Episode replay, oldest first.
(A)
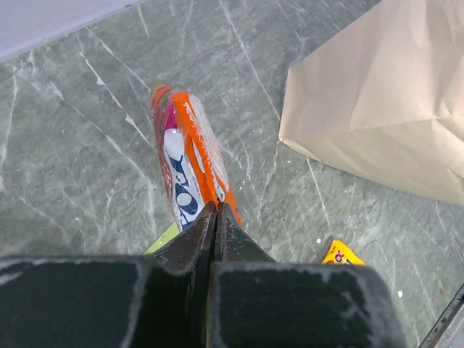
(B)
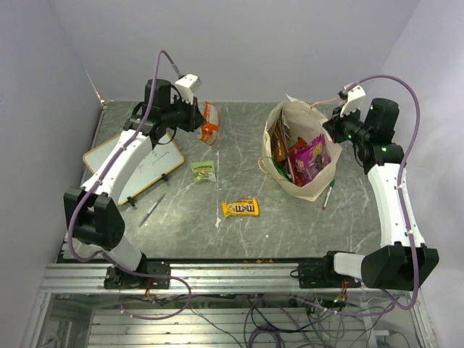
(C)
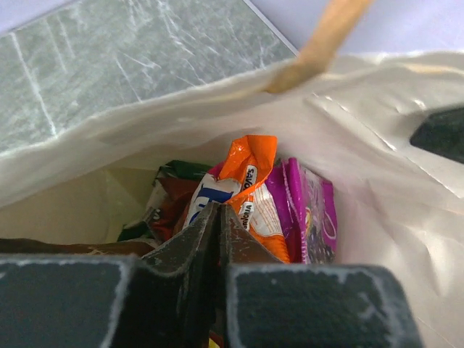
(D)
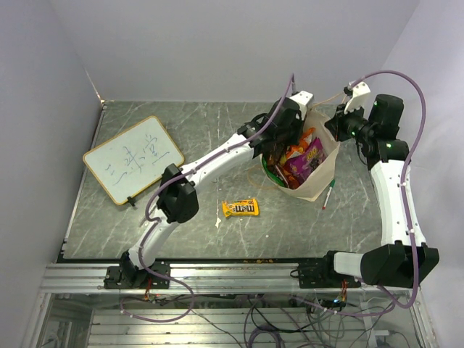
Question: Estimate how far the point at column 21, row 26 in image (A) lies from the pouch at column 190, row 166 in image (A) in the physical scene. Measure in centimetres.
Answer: about 40.2 cm

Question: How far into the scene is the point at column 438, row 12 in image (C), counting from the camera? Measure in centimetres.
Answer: about 34.1 cm

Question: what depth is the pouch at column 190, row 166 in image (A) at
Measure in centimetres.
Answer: about 15.4 cm

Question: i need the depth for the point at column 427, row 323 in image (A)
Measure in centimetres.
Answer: about 44.5 cm

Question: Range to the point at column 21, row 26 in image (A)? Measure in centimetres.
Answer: about 38.3 cm

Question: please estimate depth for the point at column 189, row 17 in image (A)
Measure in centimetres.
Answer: about 48.1 cm

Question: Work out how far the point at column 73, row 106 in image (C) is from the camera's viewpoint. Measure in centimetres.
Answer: about 37.3 cm

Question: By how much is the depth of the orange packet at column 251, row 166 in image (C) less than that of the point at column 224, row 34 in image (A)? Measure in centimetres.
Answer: 32.7 cm

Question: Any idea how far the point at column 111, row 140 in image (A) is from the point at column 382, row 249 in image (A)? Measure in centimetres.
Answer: about 45.3 cm

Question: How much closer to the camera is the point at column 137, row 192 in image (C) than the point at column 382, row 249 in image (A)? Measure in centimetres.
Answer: 11.5 cm

